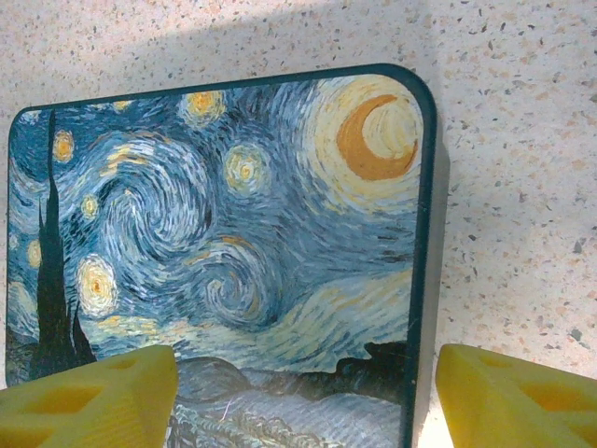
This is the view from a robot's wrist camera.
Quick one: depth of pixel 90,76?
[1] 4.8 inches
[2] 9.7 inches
2
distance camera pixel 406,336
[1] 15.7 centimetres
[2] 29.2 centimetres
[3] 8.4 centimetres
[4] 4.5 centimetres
3
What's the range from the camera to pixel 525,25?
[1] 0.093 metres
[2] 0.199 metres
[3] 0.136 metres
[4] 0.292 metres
3
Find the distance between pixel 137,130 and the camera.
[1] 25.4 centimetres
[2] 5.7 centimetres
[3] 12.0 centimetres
3
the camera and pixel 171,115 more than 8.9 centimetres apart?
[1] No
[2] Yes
2
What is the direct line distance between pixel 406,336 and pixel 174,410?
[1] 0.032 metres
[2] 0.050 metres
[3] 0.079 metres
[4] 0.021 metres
3
